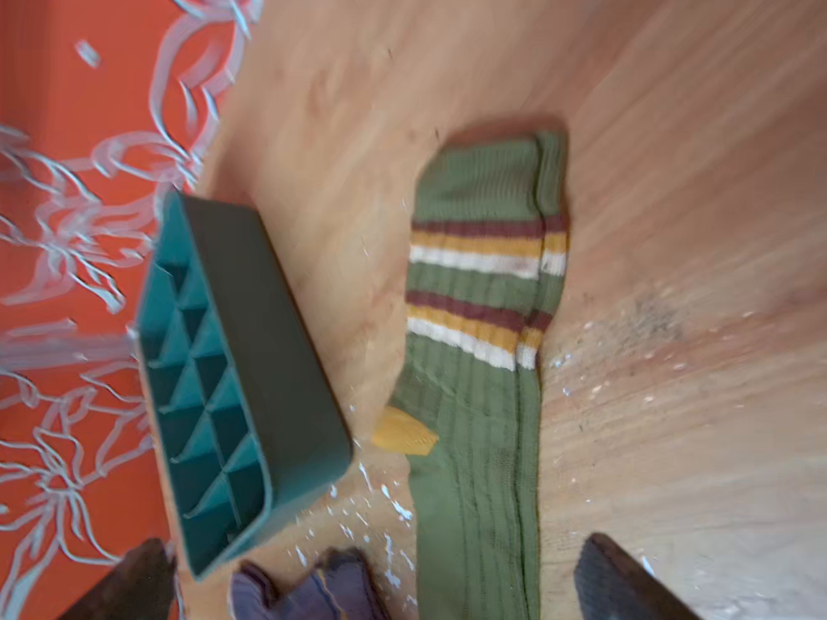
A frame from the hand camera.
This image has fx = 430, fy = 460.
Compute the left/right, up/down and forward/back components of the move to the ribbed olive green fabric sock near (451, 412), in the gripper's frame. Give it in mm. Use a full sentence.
Measured from the fingertips in the gripper's own frame, the ribbed olive green fabric sock near (451, 412) lies 49 mm right, 82 mm down and 148 mm forward.
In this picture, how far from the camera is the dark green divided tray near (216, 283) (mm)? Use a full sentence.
The dark green divided tray is at a depth of 362 mm.
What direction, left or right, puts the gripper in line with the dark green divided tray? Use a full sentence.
In this image, the dark green divided tray sits on the gripper's left.
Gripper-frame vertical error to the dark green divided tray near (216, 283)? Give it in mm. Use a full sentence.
For the arm to point straight at the dark green divided tray near (216, 283), its up/down shift in the gripper frame is 53 mm down.
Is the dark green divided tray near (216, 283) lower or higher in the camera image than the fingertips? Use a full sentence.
The dark green divided tray near (216, 283) is higher in the camera image.
